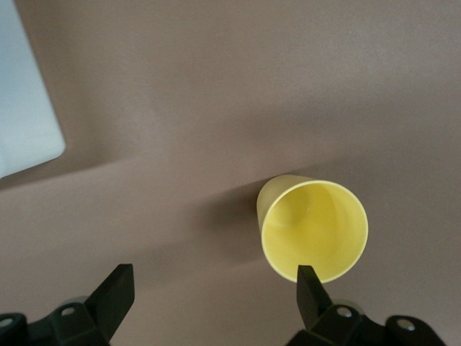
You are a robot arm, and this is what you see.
fingertips to the cup located at (314,231), forward component along the tool axis only, in cm? Roughly is fine. Return JSON. Answer: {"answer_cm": 9}
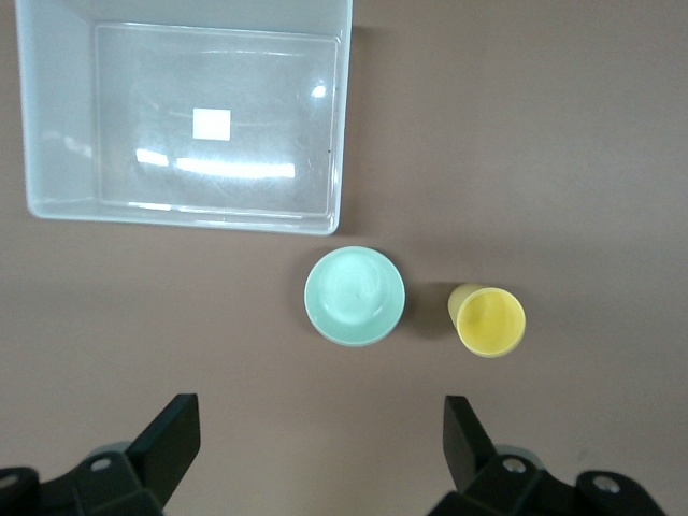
fingertips to the tub located at (258,118), forward component along the tool axis only, in cm? Roughly is fine. Return JSON. Answer: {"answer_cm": 36}
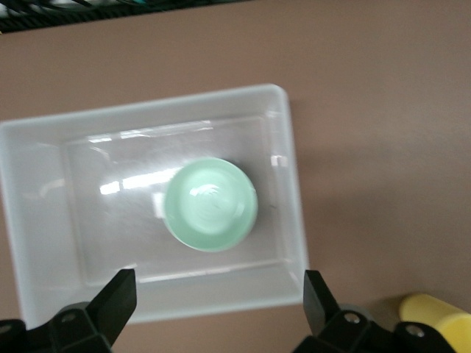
fingertips to the box located at (219,283), forward component along the tool axis only, in cm? Roughly is fine. Return JSON. Answer: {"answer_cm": 21}
